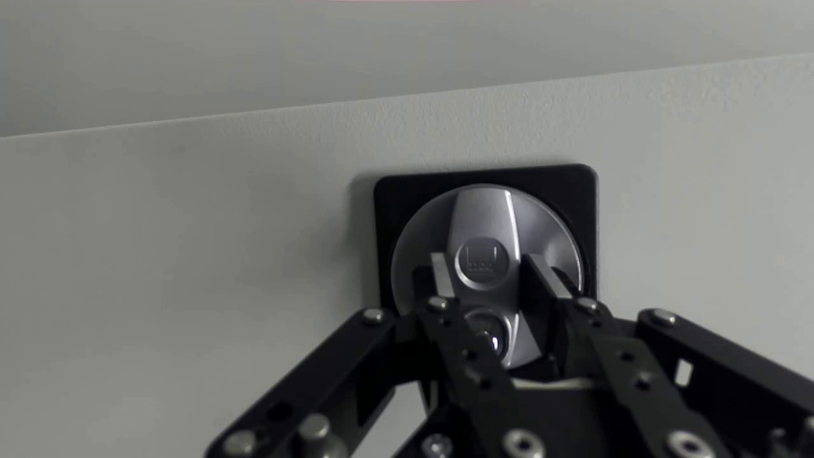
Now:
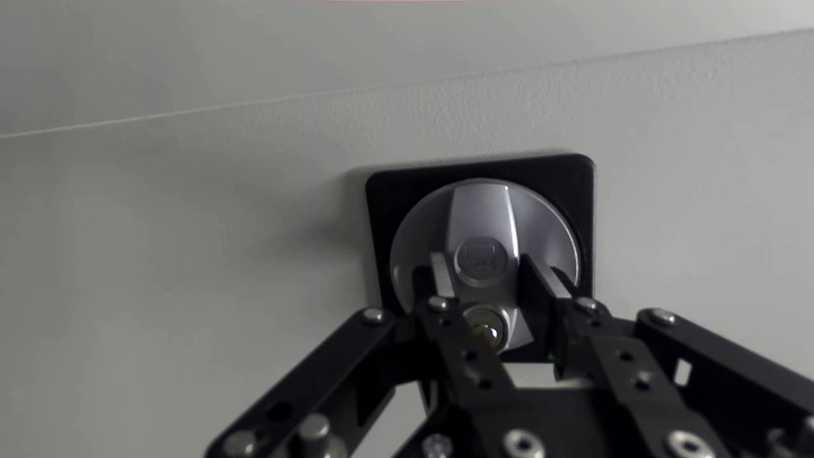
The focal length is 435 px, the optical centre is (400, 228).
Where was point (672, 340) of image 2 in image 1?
on the gripper
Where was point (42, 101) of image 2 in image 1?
out of view
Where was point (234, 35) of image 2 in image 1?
out of view
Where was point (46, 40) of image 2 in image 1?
out of view
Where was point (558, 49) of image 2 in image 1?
out of view
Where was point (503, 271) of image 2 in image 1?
moved
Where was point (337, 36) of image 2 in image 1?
out of view
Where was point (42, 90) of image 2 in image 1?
out of view
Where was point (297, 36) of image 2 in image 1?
out of view
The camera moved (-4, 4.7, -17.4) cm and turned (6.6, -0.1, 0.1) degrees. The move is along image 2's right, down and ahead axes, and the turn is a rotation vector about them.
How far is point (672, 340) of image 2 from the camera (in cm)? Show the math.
Same point in image 1: it moves with the camera, so can't triangulate
Depth by eye ≈ 11.0 cm
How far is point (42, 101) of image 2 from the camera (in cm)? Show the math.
Same point in image 1: out of view, so can't triangulate
Depth by eye ≈ 68.4 cm
